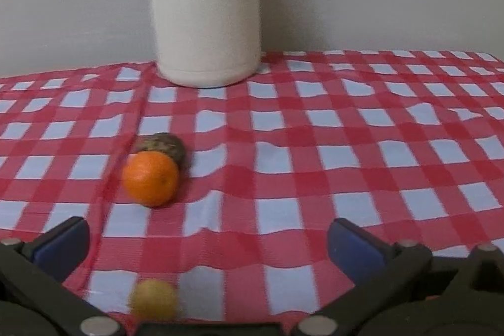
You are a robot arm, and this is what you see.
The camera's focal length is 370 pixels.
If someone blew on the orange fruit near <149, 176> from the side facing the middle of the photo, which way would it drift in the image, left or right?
left

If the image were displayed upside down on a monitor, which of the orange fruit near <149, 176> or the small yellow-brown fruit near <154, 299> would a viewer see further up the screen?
the small yellow-brown fruit

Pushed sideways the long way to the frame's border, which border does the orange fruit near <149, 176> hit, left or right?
right

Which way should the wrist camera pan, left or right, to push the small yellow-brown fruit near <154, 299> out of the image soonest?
right

